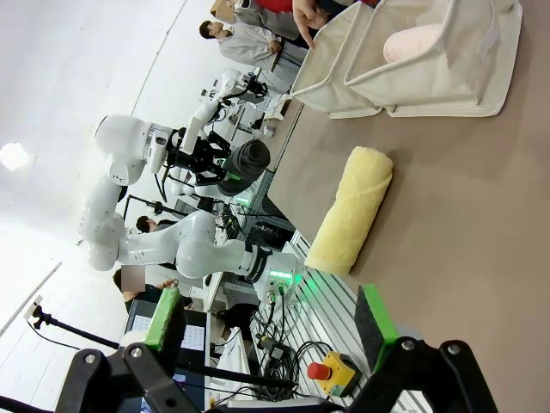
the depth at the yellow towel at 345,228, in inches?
19.3in.

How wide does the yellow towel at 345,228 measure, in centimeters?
6.9cm.

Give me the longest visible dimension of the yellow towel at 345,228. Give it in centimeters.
21.2cm.

